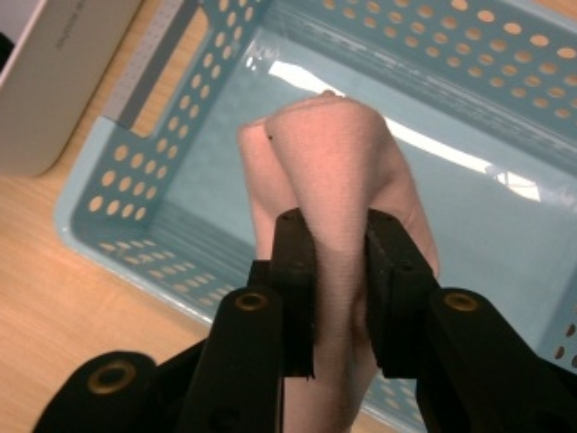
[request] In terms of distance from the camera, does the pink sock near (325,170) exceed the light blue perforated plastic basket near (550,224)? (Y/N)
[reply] N
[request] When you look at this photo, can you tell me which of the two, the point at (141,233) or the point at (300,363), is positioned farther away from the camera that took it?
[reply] point at (141,233)
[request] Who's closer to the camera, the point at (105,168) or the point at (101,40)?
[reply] point at (105,168)
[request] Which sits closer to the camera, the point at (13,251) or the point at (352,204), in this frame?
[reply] point at (352,204)
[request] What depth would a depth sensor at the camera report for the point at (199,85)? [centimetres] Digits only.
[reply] 24.9
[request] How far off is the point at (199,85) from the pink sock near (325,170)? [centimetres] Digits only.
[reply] 18.5
